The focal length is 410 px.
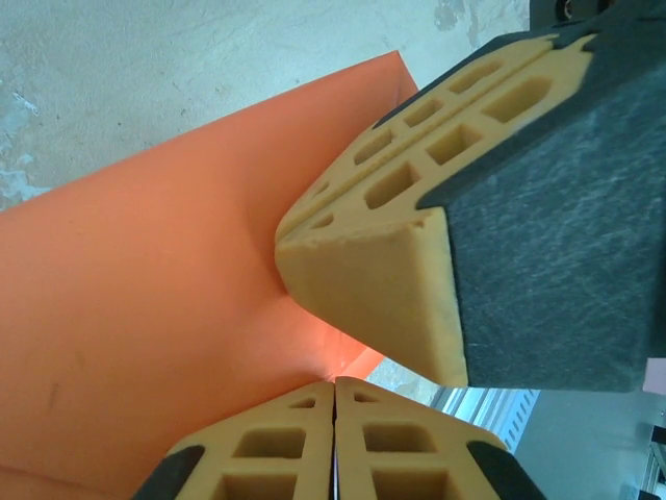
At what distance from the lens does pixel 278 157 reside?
3.53 inches

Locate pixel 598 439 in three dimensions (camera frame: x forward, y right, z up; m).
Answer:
(0.561, 0.378, -0.268)

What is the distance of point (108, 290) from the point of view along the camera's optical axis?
0.223 ft

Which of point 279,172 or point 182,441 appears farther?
point 279,172

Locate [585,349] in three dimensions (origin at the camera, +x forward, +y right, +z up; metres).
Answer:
(0.067, 0.043, -0.017)

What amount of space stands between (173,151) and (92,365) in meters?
0.04

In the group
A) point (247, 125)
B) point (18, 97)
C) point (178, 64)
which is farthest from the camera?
point (178, 64)

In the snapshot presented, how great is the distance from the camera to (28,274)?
6.2 cm

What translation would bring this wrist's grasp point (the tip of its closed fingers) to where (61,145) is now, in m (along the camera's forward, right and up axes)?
(0.100, -0.129, 0.083)

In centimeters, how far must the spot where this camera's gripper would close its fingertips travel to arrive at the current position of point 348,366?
0.8

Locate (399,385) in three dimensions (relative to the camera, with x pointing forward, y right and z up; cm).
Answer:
(32.6, 5.6, -11.1)

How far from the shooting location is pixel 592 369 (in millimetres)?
69

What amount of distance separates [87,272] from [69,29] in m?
0.19

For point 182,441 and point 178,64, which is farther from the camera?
point 178,64

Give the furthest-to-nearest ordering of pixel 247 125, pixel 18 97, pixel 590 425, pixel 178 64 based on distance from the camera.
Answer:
pixel 590 425 → pixel 178 64 → pixel 18 97 → pixel 247 125

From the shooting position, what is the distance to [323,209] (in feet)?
0.26

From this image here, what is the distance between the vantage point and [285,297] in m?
0.09

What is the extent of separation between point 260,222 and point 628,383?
0.07 m

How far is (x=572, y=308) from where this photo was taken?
62 millimetres

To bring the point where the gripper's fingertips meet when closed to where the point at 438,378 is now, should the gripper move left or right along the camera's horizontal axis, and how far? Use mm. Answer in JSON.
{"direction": "right", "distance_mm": 18}

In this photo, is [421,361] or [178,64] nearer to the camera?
[421,361]

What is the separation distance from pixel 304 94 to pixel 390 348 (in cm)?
6.3

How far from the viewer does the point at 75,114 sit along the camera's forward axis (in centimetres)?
19.7

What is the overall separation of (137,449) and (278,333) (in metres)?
0.03

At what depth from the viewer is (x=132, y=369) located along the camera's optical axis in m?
0.07

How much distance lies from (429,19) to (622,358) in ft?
1.25

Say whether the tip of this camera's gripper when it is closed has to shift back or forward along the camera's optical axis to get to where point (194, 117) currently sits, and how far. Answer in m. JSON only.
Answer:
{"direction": "forward", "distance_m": 0.139}
